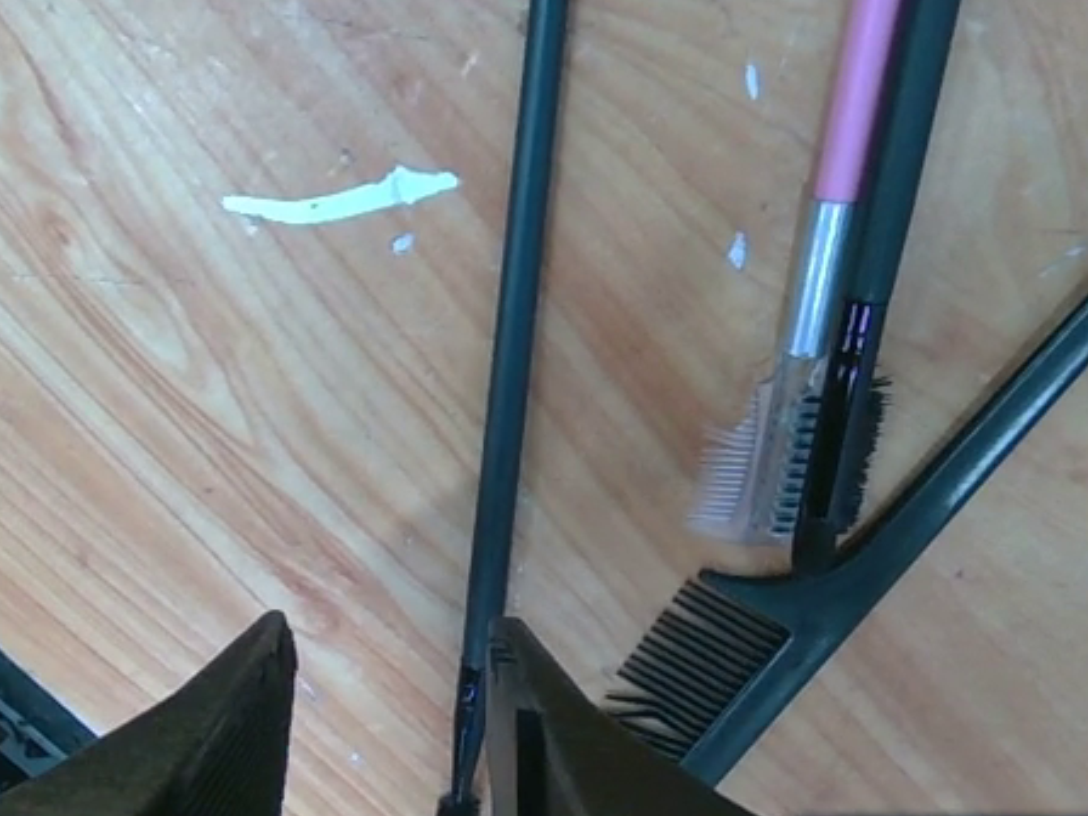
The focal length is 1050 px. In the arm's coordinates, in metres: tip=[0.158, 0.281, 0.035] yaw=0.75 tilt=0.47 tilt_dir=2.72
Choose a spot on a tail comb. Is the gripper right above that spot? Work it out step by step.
Tail comb: pixel (1067, 343)
Where the gripper would land: (427, 563)
Error right in the picture ~ 0.086 m
Error up in the picture ~ 0.043 m
Picture right, in the arm's axes = (cos(yaw), sin(yaw)) = (cos(0.75), sin(0.75)) = (0.732, 0.682)
Picture up, in the arm's axes = (-sin(yaw), cos(yaw)) = (-0.682, 0.732)
Move = error right * picture right + error up * picture up = 0.086 * (0.732, 0.682) + 0.043 * (-0.682, 0.732) = (0.034, 0.090) m
New position = tip + move = (0.158, 0.281) + (0.034, 0.090) = (0.192, 0.371) m
Distance to move = sqrt(0.034**2 + 0.090**2) = 0.096 m
Lined up (within 0.02 m)? 0.096 >= 0.02, so no
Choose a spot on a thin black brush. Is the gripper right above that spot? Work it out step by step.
Thin black brush: pixel (513, 343)
Where the gripper would land: (427, 563)
Error right in the picture ~ 0.014 m
Error up in the picture ~ 0.039 m
Picture right, in the arm's axes = (cos(yaw), sin(yaw)) = (cos(0.75), sin(0.75)) = (0.732, 0.682)
Picture up, in the arm's axes = (-sin(yaw), cos(yaw)) = (-0.682, 0.732)
Move = error right * picture right + error up * picture up = 0.014 * (0.732, 0.682) + 0.039 * (-0.682, 0.732) = (-0.016, 0.038) m
New position = tip + move = (0.158, 0.281) + (-0.016, 0.038) = (0.142, 0.319) m
Distance to move = sqrt((-0.016)**2 + 0.038**2) = 0.041 m
Lined up (within 0.02 m)? 0.041 >= 0.02, so no
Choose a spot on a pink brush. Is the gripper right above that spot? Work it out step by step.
Pink brush: pixel (853, 100)
Where the gripper would land: (427, 563)
Error right in the picture ~ 0.055 m
Error up in the picture ~ 0.072 m
Picture right, in the arm's axes = (cos(yaw), sin(yaw)) = (cos(0.75), sin(0.75)) = (0.732, 0.682)
Picture up, in the arm's axes = (-sin(yaw), cos(yaw)) = (-0.682, 0.732)
Move = error right * picture right + error up * picture up = 0.055 * (0.732, 0.682) + 0.072 * (-0.682, 0.732) = (-0.009, 0.090) m
New position = tip + move = (0.158, 0.281) + (-0.009, 0.090) = (0.149, 0.371) m
Distance to move = sqrt((-0.009)**2 + 0.090**2) = 0.090 m
Lined up (within 0.02 m)? 0.090 >= 0.02, so no
